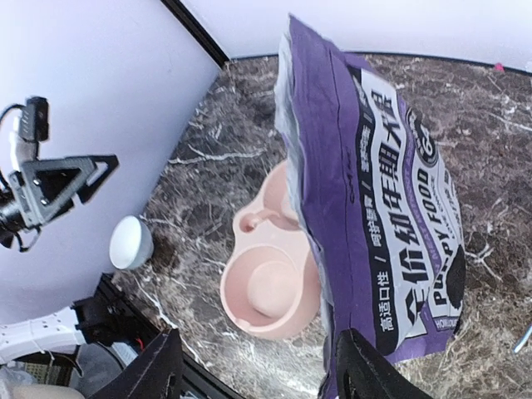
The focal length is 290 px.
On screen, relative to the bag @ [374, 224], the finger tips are lower.
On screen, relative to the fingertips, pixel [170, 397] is lower.
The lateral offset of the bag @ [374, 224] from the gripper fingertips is 73 mm to the right.
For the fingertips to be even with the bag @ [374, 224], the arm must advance 85 mm.
